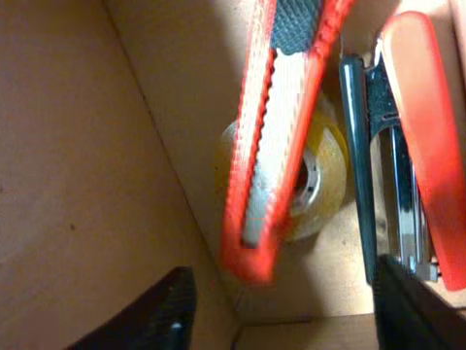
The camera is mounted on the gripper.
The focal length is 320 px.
what sideways move puts the gripper in line with the tape at (320, 185)?
Answer:
right: 1.8 centimetres
How far to go forward till I'm level with the tape at (320, 185)?
Answer:
3.6 centimetres
In the wrist cam view, is the tape at (320, 185) up or down from where the gripper points, and by how much?
Answer:
up: 1.7 centimetres
